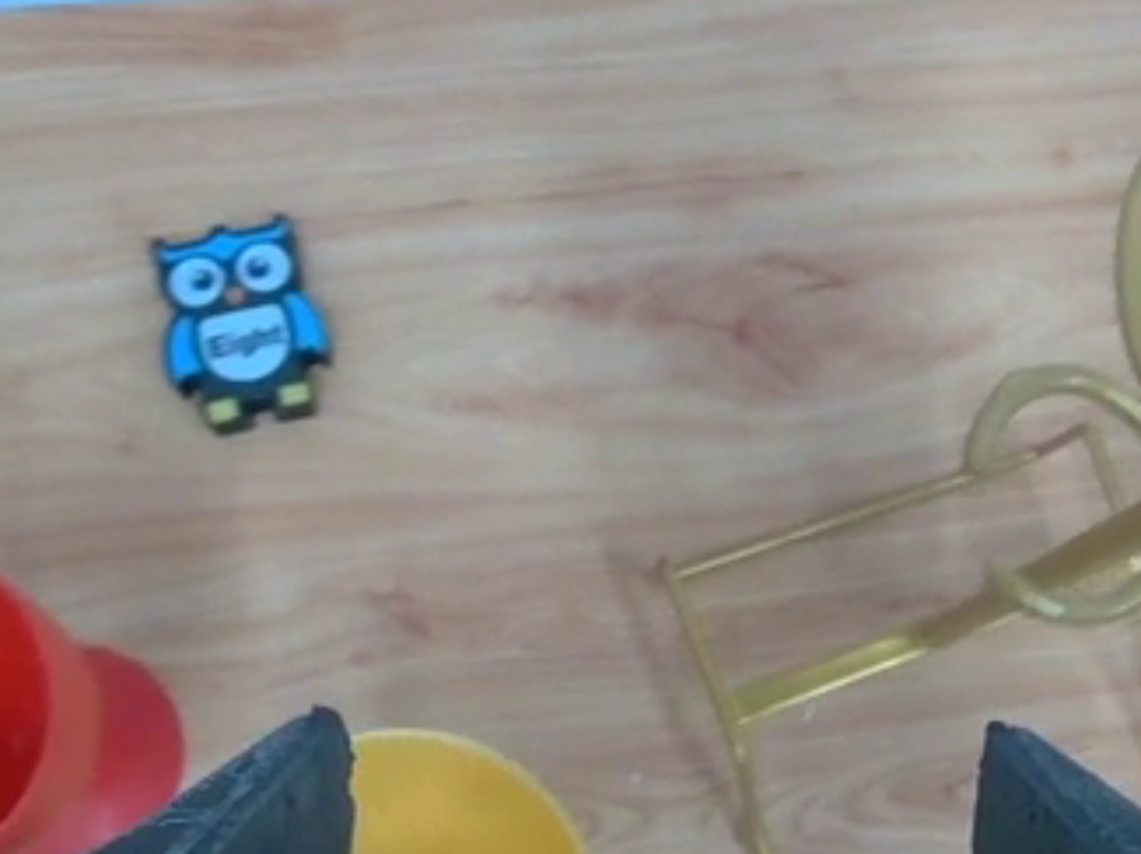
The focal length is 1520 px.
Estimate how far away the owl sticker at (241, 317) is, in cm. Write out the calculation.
Physical size ~ 6.5 cm
Edges: (226, 230), (258, 410)
Size in pixels = sqrt((258 - 226)**2 + (410 - 230)**2) = 183 px
Depth = focal length * physical size / size in pixels = 1520 * 6.5 / 183 = 54.0 cm
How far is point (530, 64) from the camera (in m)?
0.56
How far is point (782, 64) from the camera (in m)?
0.57
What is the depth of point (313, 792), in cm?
13.1
